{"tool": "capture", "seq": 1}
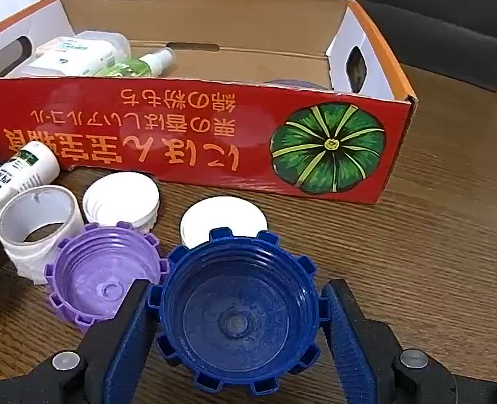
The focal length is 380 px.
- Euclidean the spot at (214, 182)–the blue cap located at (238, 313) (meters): 0.110
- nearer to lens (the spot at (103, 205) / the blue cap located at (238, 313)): blue cap located at (238, 313)
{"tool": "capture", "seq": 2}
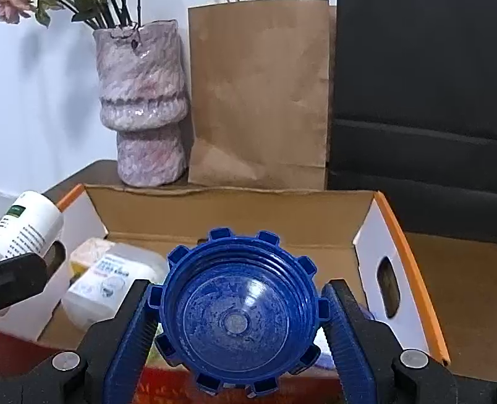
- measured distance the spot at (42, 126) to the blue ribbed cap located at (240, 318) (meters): 0.779
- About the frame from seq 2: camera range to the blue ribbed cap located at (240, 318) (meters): 0.109
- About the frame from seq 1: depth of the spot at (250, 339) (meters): 0.111
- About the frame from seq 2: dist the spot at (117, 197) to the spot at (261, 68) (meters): 0.239
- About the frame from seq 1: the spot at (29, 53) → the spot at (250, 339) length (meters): 0.344
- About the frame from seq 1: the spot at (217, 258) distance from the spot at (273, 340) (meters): 0.031
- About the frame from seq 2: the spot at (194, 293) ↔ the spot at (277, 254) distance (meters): 0.028
